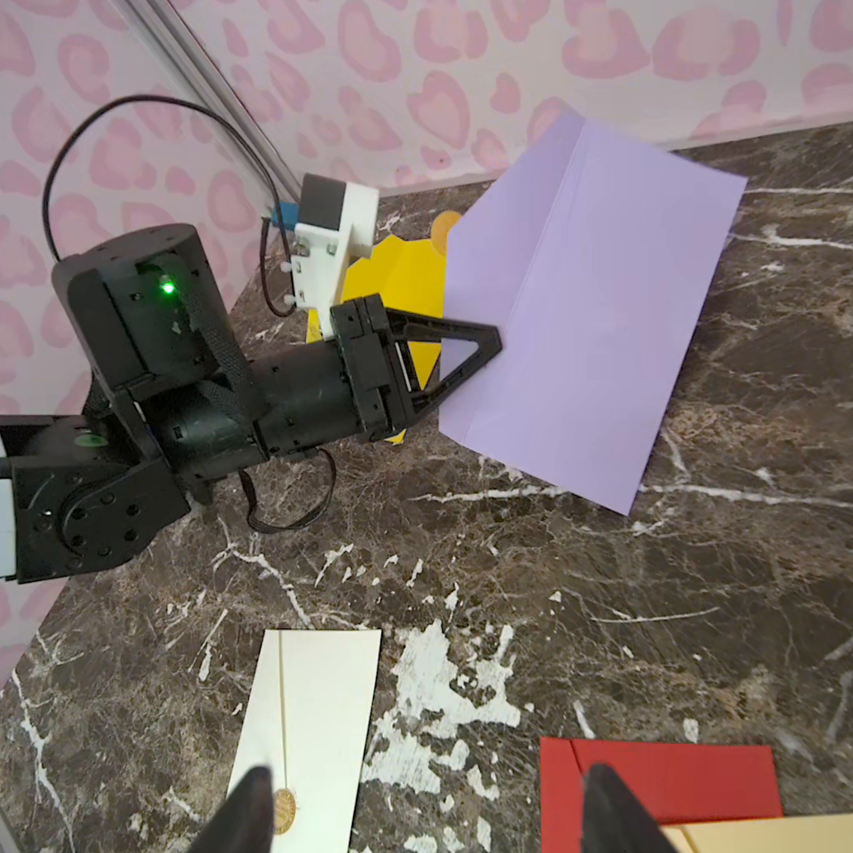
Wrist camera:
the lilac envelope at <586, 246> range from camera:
35.7 centimeters
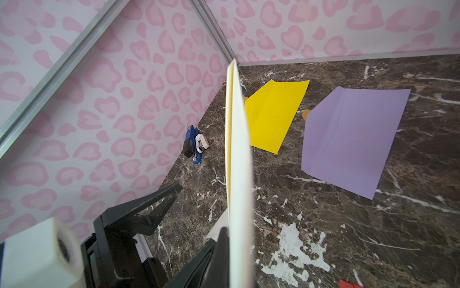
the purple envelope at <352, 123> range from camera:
34.6 centimeters
